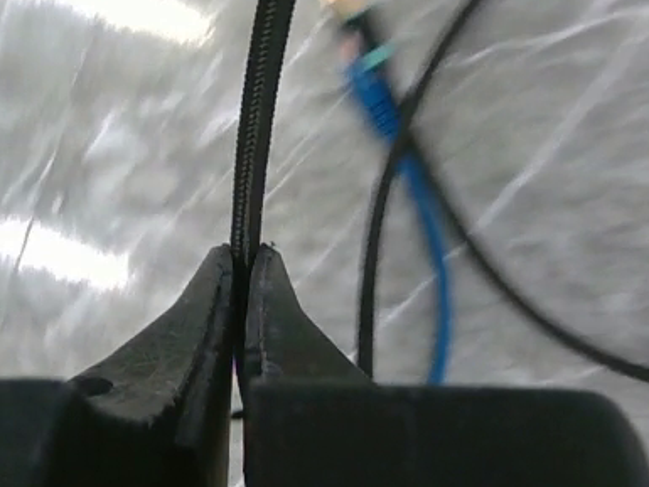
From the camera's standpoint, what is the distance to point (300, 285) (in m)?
0.287

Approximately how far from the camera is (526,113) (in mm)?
281

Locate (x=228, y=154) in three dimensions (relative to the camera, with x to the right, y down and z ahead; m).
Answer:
(-0.040, -0.037, 0.274)

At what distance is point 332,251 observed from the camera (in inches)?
11.25

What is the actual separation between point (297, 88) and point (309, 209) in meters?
0.051

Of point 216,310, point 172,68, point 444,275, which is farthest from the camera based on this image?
point 444,275

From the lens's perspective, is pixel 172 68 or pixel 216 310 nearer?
pixel 216 310

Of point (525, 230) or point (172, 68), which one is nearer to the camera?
point (172, 68)

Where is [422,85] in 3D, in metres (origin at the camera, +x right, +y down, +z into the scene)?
(0.040, -0.065, 0.272)

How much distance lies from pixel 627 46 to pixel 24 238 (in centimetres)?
26.6

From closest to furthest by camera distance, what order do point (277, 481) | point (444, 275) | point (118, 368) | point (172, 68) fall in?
point (277, 481)
point (118, 368)
point (172, 68)
point (444, 275)

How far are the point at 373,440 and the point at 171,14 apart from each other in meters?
0.258

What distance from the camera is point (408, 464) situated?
0.033 meters

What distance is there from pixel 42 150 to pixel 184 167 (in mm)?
60

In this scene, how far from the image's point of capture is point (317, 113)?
0.898ft

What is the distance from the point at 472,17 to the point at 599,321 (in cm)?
14.1

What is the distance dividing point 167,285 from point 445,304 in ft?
0.390

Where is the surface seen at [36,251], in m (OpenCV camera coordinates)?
(-0.123, 0.004, 0.276)

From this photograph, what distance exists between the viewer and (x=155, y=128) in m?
0.269

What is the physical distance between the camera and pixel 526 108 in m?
0.280

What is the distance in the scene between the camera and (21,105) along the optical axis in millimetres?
263

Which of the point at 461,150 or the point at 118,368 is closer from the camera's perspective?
the point at 118,368

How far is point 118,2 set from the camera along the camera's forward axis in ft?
0.847
